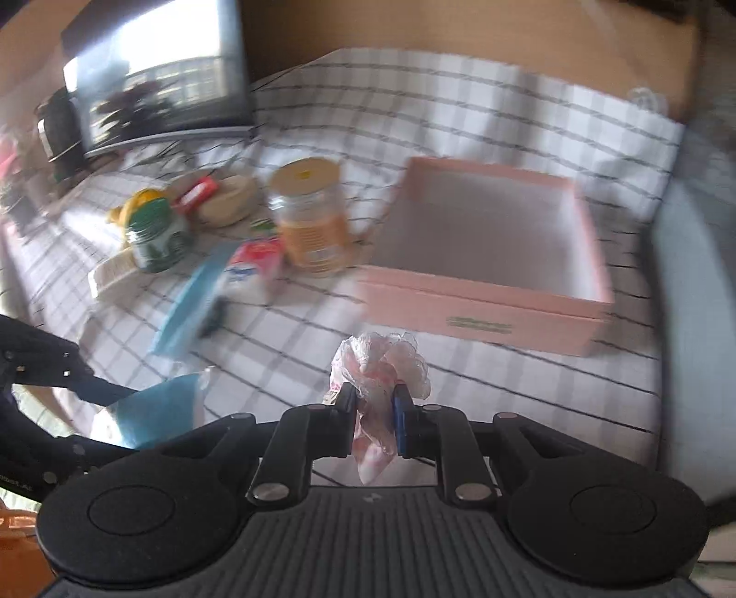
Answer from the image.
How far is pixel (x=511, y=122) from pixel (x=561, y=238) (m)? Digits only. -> 0.159
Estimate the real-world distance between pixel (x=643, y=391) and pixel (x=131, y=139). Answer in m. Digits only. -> 0.959
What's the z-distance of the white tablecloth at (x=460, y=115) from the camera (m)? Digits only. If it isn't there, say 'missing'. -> 0.378
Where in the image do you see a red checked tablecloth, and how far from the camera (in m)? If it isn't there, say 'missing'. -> missing
